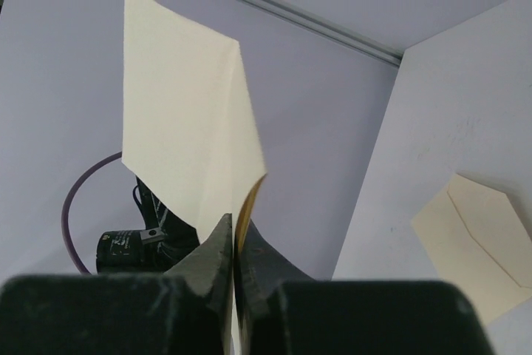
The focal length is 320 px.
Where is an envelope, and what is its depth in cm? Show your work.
Pixel: (467, 225)
Edges: (445, 186), (512, 307)
Apparent span = √((512 - 445)² + (307 - 186)²) = 138 px
Actual span ≈ 21.3 cm
Distance from the camera = focal length · actual span / apparent span = 320 · 21.3 / 138 = 49.4 cm
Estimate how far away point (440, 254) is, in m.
0.53
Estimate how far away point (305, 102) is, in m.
0.81
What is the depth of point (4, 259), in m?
0.73
